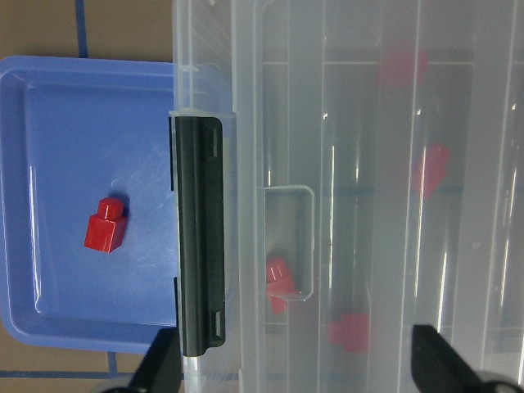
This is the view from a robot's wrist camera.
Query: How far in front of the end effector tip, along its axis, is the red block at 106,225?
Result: Roughly 26.0 cm.
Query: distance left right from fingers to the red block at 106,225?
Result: Left by 18.9 cm.
